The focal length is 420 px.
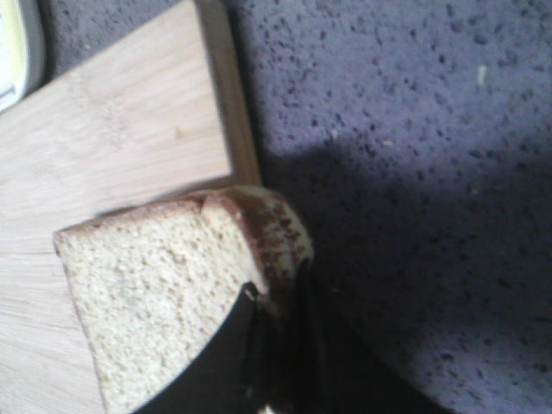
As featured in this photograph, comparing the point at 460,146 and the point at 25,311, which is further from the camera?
the point at 25,311

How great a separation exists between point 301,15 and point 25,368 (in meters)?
0.300

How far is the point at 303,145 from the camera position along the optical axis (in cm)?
15.1

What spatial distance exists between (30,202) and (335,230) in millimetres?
193

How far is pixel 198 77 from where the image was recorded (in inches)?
6.00

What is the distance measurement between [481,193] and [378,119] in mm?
37

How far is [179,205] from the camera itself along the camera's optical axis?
0.141m

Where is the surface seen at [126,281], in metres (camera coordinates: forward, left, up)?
(0.168, 0.058, -0.033)

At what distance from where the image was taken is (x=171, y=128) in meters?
0.166

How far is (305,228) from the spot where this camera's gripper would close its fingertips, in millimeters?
25

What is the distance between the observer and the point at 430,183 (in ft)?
0.417

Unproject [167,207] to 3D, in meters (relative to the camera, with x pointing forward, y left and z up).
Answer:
(0.146, 0.036, -0.004)

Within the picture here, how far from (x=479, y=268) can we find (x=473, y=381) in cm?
3.6

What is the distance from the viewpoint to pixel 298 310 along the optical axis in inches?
3.83

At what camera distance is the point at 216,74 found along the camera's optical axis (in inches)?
5.88

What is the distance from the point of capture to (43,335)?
272mm

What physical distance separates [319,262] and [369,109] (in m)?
0.057

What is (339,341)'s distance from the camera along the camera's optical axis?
82mm

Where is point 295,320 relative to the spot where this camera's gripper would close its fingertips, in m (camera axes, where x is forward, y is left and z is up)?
(-0.026, -0.002, 0.006)

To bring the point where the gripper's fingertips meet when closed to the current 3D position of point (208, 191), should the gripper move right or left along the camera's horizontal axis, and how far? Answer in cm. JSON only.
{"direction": "left", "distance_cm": 2.5}

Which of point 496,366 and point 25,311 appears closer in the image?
point 496,366

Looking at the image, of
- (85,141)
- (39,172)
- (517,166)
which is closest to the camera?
(517,166)

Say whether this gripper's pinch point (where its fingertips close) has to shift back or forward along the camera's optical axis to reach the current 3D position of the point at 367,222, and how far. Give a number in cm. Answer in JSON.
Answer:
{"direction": "forward", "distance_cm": 2.5}

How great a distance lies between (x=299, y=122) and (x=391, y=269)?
2.33 inches

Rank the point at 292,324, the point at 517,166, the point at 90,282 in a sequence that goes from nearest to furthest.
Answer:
the point at 292,324 < the point at 517,166 < the point at 90,282

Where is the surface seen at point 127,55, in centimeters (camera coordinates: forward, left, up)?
(17.4, 6.0, 5.8)
